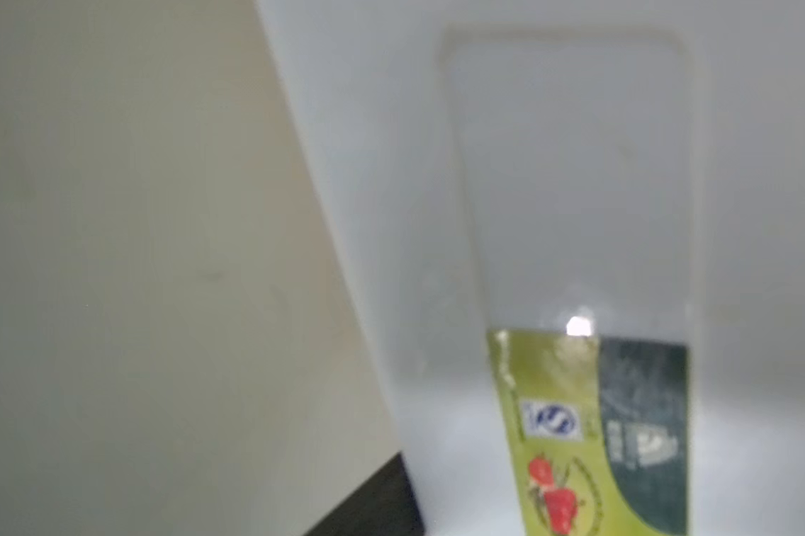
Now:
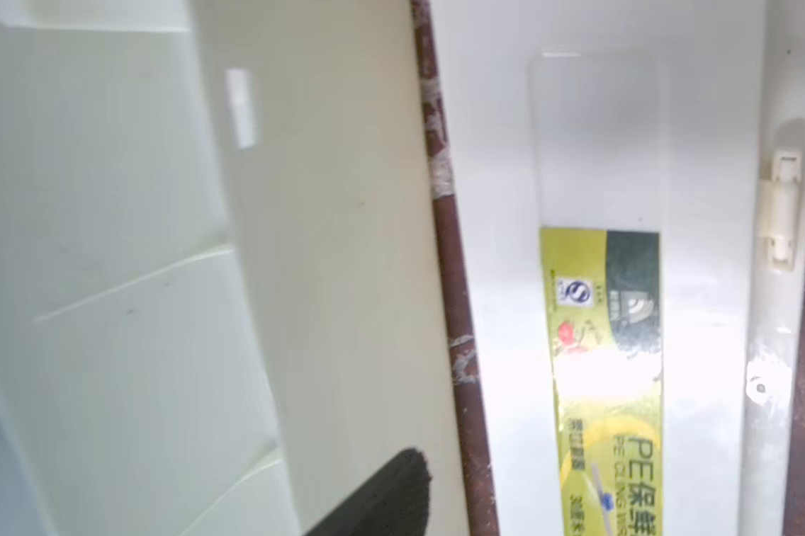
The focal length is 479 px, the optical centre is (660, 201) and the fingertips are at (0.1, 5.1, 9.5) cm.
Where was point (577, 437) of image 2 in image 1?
out of view
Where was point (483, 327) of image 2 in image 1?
[414, 453]
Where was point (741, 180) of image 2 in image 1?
out of view
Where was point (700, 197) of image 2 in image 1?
[768, 282]
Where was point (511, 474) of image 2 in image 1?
out of view
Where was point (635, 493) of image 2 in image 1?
out of view
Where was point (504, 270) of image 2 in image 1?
[437, 378]
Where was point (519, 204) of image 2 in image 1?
[448, 291]
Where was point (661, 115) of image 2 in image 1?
[700, 152]
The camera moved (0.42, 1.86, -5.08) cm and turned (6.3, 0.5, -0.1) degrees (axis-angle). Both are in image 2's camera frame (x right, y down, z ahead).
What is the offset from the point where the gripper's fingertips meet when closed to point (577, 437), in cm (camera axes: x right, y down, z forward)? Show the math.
Same point in image 1: out of view, so can't triangulate
Depth ≈ 13.5 cm
Right of the camera ≈ -2.4 cm
Down from the camera ≈ 6.2 cm
Offset = (right, down, depth) − fingertips = (-2.4, 6.2, 13.5) − (0.1, 5.1, 9.5) = (-2.5, 1.1, 4.0) cm
Would closing now pinch that exact spot? no
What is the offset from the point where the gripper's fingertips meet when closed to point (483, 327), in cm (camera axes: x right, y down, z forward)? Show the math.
Same point in image 1: (414, 453)
Lens distortion: small
With the camera's turn undone = (414, 453) rotated by (-6.3, -0.5, 0.1) degrees = (391, 526)
Parallax in y = 526 − 327 = 199 px
Pixels from centre = 526 − 201 = 325 px
Depth = (focal length × move down − pixels from centre × move ahead) ÷ parallax = (479 × 1.86 − 325 × (-5.08)) ÷ 199 = (890.94 − (-1651)) ÷ 199 = 2541.94 ÷ 199 = 12.8 cm
Right of the camera ≈ -4.7 cm
Down from the camera ≈ 3.2 cm
Offset = (right, down, depth) − fingertips = (-4.7, 3.2, 12.8) − (0.1, 5.1, 9.5) = (-4.8, -1.9, 3.3) cm
Would closing now pinch that exact spot? no
